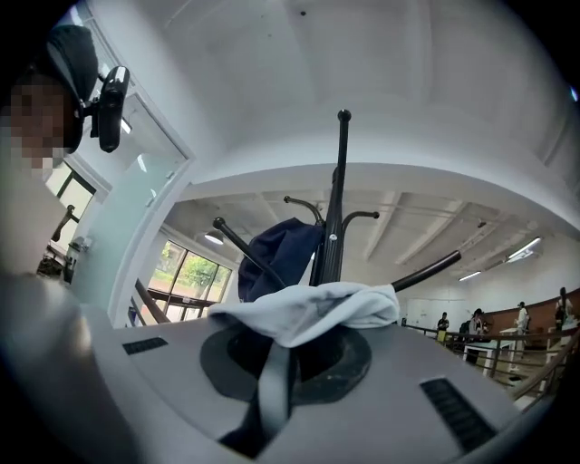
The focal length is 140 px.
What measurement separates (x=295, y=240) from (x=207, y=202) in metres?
4.565

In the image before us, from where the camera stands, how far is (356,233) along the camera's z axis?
154.96 inches

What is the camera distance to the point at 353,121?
1.076 meters

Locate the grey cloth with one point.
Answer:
(307,314)

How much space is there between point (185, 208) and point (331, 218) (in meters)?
4.753

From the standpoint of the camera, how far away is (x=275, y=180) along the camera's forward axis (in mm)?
950

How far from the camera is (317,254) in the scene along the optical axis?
22.8 centimetres

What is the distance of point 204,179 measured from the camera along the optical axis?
118.3 cm

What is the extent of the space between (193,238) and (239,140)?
3670 mm

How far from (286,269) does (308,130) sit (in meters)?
1.417

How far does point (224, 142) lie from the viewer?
1518 mm

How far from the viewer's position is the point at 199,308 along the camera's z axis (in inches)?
179.83

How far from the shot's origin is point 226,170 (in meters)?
1.123

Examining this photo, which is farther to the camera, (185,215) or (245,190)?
(185,215)

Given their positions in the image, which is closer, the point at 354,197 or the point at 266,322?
the point at 266,322

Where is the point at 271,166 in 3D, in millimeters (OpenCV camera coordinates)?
(-139, -463, 897)

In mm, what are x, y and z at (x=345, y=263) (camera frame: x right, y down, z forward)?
(2226, 1259, 5323)

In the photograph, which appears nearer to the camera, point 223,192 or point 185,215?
point 223,192
